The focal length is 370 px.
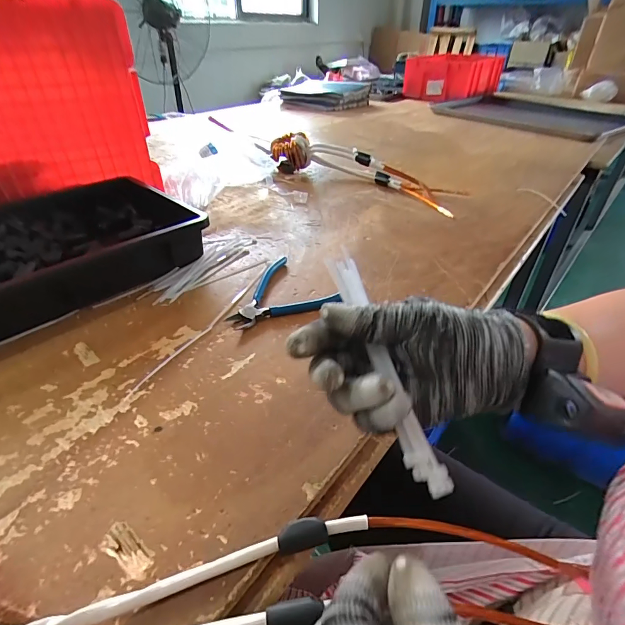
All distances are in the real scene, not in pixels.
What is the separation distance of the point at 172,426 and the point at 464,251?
451 millimetres

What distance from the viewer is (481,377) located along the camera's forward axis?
222 mm

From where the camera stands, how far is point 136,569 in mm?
231

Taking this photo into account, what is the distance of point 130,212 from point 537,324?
0.59m

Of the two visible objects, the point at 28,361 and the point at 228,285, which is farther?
the point at 228,285

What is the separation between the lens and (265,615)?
0.688 ft

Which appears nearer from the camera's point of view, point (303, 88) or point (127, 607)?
point (127, 607)

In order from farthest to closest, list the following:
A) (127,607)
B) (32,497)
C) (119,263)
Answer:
(119,263), (32,497), (127,607)

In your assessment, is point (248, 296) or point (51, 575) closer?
point (51, 575)

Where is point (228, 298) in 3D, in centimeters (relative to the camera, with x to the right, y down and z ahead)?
(-10.2, -1.6, 45.6)

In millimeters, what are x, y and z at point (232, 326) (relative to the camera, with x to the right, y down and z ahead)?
(-89, 15, 414)

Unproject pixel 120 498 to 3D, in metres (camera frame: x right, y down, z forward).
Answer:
(-0.136, 0.132, 0.265)

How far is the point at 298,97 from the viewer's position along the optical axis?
1.41 metres

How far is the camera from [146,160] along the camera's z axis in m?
0.61

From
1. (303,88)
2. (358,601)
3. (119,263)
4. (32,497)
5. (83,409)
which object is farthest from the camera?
(303,88)

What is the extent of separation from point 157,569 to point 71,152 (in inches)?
23.12

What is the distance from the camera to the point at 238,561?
0.23 meters

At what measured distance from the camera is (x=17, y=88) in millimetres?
495

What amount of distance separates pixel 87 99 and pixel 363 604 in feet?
2.19

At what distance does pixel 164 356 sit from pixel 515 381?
1.025 feet

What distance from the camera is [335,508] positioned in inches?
10.86

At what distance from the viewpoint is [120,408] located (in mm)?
328
